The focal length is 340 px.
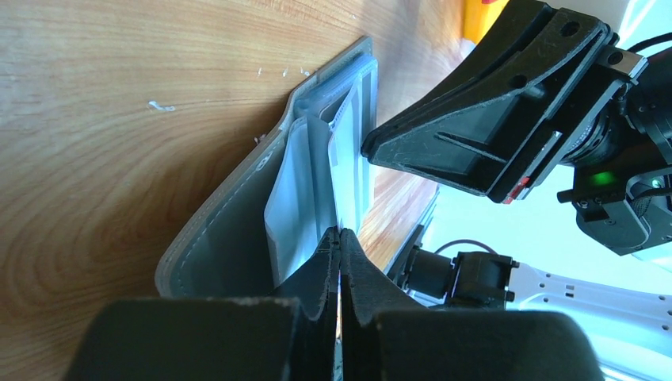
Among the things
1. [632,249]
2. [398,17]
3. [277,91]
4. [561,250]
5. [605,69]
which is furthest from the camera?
[561,250]

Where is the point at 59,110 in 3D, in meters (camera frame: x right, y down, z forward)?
(-0.051, -0.015, 0.062)

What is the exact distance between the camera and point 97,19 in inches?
2.49

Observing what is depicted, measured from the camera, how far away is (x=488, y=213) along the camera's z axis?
29.77 inches

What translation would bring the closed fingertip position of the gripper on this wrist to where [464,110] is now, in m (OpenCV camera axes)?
(0.062, -0.058, 0.019)

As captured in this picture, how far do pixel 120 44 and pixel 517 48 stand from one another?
18.2 cm

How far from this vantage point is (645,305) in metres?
0.374

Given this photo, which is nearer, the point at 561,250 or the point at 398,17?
the point at 398,17

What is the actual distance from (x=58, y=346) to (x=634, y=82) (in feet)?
0.785

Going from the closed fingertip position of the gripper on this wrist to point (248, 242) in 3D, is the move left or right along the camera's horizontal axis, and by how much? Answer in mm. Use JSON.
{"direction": "left", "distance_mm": 30}

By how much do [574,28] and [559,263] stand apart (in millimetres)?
691

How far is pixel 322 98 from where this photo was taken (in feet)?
0.431

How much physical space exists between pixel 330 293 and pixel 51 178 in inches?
2.38

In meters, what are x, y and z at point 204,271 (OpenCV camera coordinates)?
(-0.039, 0.022, 0.098)

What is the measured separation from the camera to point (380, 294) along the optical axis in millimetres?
79

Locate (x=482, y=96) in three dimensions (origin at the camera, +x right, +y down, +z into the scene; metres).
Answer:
(0.069, -0.048, 0.169)

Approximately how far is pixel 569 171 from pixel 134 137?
2.537 feet

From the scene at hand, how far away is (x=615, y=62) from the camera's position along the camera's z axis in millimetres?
166

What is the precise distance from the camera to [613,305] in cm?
38.4

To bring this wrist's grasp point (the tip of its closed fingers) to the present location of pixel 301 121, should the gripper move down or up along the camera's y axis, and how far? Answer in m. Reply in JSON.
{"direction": "up", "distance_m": 0.044}

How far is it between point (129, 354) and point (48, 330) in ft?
0.196

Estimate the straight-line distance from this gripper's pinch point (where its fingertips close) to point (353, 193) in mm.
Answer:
31

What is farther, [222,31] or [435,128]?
[435,128]

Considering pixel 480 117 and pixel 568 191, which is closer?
pixel 480 117

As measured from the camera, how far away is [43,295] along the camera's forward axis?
67 mm

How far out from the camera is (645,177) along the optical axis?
9.32 inches

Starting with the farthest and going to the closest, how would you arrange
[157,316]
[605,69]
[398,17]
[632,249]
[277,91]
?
[632,249] → [398,17] → [605,69] → [277,91] → [157,316]
